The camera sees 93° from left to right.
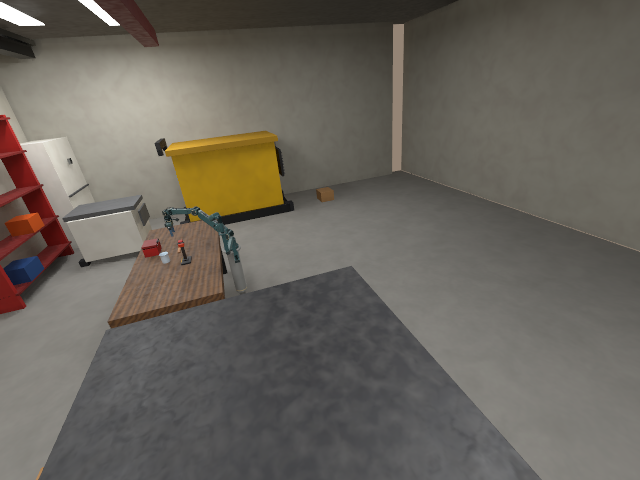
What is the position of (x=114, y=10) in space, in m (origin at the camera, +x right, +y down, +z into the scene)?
(-1.662, -1.856, 2.474)

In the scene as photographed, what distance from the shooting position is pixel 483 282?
361.5 centimetres

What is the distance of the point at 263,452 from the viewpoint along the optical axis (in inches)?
25.64

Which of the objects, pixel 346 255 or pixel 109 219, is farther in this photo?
pixel 109 219

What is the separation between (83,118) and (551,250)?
818.1 cm

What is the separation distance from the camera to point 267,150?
5.889 metres

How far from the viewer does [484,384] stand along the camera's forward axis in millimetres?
2422

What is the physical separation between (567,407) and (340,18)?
695.6 centimetres

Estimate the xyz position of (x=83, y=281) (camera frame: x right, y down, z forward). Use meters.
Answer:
(-3.537, 0.621, 4.575)

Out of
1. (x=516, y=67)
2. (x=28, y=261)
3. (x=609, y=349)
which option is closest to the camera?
(x=609, y=349)

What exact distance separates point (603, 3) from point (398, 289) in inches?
167.52

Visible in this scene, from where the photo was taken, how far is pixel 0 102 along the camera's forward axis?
17.052ft

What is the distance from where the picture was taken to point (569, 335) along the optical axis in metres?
2.781

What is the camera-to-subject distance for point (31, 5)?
371.8 centimetres

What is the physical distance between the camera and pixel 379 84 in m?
7.364

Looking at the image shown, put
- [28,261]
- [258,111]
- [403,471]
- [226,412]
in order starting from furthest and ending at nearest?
[258,111]
[28,261]
[226,412]
[403,471]

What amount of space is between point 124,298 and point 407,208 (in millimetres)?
4923

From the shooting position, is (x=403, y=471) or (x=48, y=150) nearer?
(x=403, y=471)

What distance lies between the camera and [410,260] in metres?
4.222

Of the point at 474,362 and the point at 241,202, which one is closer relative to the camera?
the point at 474,362

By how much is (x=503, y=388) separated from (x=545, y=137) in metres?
4.122

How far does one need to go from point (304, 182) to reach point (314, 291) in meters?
6.764

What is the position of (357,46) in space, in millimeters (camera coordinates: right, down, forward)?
(843, -4351, 6879)
